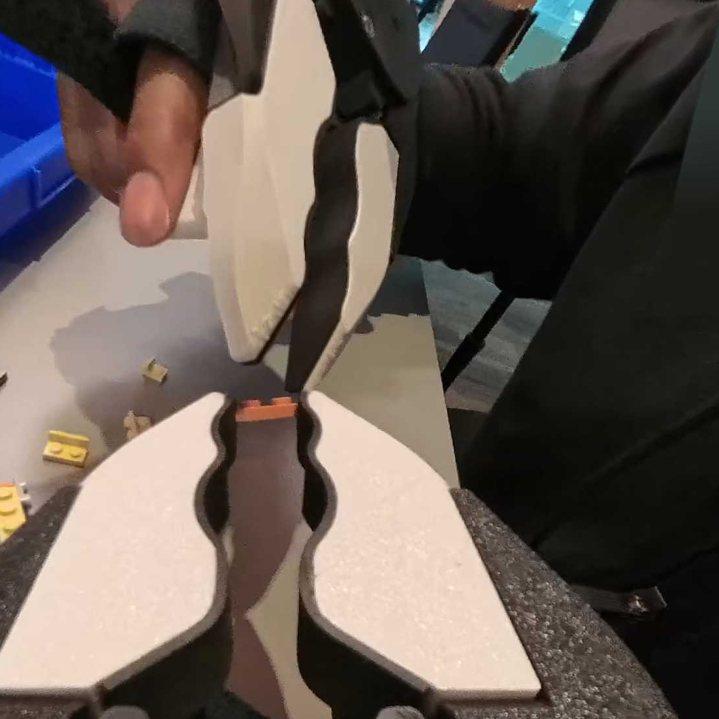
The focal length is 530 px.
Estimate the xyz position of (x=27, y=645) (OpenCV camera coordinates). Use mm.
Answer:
(-42, 36, 55)

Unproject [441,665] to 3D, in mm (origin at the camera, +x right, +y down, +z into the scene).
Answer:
(10, 38, 62)

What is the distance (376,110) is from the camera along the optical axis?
0.183 meters

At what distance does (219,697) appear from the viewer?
15.4cm

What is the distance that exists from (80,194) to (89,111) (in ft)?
0.704

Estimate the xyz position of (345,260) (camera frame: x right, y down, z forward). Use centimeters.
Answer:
(-0.6, -2.6, 15.3)

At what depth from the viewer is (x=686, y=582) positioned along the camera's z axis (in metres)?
0.199

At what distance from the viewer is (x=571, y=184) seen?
14.20 inches

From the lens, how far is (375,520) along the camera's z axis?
8.6 cm

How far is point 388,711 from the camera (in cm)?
5.6

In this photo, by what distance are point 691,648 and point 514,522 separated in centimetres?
9.6

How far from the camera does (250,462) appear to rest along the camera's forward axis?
0.242 metres

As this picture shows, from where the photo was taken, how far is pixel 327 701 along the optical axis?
0.068 m

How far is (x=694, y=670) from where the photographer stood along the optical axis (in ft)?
0.599
